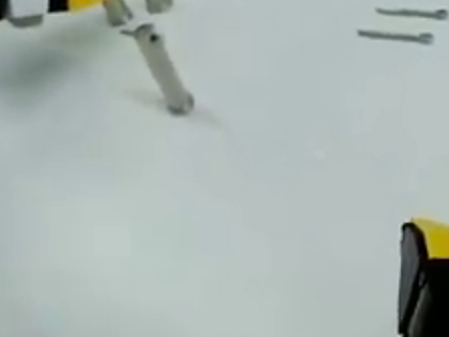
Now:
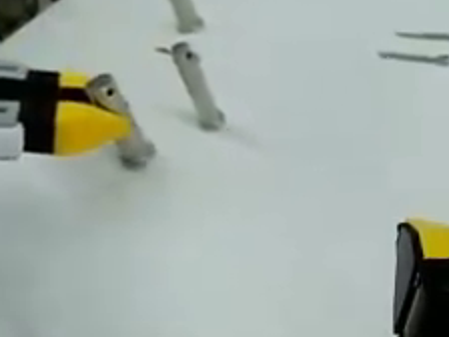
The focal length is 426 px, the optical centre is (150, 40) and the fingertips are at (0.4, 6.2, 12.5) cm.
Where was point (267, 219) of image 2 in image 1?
[241, 208]
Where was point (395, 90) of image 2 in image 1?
[373, 70]
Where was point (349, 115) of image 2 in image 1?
[325, 96]
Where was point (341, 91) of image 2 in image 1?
[316, 71]
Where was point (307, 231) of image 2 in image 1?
[284, 220]
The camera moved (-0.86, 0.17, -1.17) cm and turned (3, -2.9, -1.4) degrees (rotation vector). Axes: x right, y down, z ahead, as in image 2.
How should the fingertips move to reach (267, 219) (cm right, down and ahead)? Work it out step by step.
Match in image 1: (241, 208)
Lens distortion: too large to triangulate
Depth: about 20.0 cm
Right of the camera: about 6.0 cm
Down from the camera: about 9.2 cm
Offset = (right, down, depth) - fingertips = (6.0, 9.2, 20.0) - (0.4, 6.2, 12.5) = (5.6, 3.0, 7.5) cm
If I closed now, would that point be between the fingertips? no
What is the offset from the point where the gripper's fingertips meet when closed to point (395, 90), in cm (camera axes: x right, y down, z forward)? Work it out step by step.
Match in image 1: (373, 70)
Lens distortion: too large to triangulate
Depth: about 23.2 cm
Right of the camera: about 15.2 cm
Down from the camera: about 3.1 cm
Offset = (right, down, depth) - fingertips = (15.2, 3.1, 23.2) - (0.4, 6.2, 12.5) = (14.8, -3.1, 10.7) cm
If I closed now, would that point be between the fingertips? no
